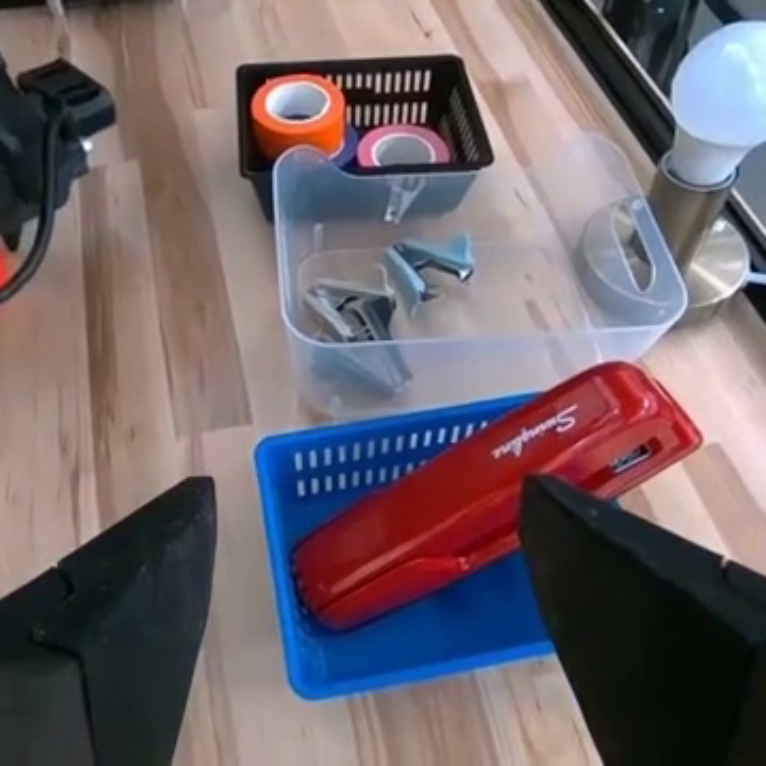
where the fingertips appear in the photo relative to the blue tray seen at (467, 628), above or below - above
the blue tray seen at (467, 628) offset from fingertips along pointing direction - 17 centimetres
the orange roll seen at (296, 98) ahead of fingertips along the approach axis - 41 centimetres
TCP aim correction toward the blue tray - 6 centimetres to the right and 17 centimetres down
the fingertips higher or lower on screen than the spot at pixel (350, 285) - lower
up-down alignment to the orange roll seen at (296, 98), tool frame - 7 centimetres up
